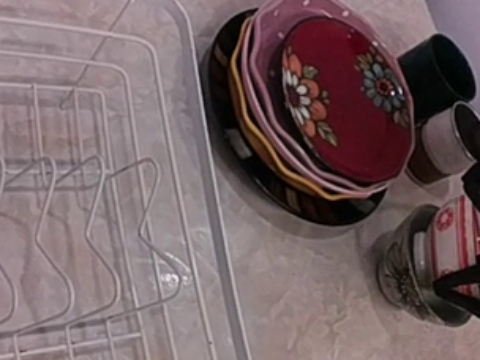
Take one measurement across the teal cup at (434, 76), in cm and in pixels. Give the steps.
Real size ≈ 7.9 cm
Endpoints: (420, 44), (449, 107)
Size in the image = √((449 - 420)² + (107 - 44)²) = 69 px
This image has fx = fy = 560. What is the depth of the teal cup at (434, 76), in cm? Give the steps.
Distance = focal length · real size / size in the image = 560 · 7.9 / 69 = 64.1 cm
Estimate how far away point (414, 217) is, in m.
0.525
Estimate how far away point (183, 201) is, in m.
0.407
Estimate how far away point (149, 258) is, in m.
0.380
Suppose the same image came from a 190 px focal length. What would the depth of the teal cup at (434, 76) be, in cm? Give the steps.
Distance = focal length · real size / size in the image = 190 · 7.9 / 69 = 21.8 cm
